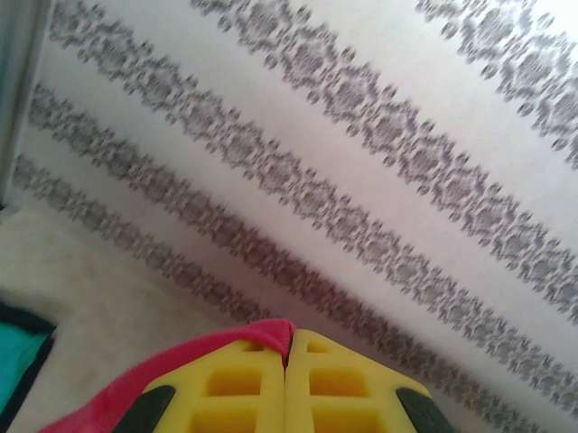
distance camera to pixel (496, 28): 13 in
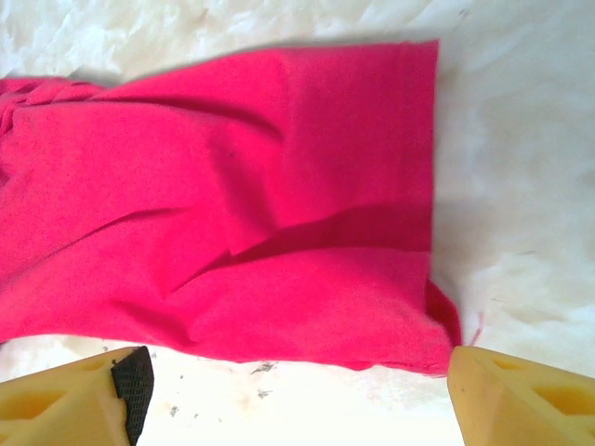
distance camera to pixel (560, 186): 6 in
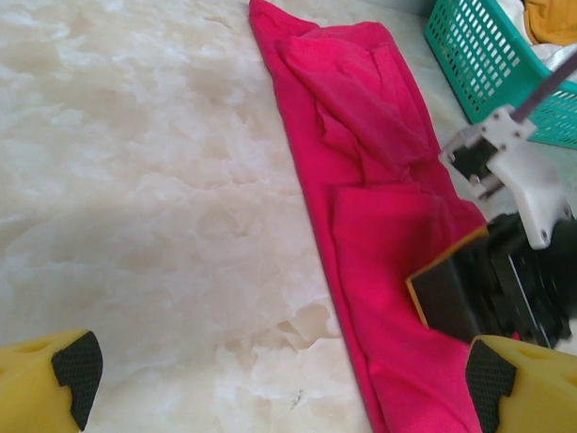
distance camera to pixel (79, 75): 11 in
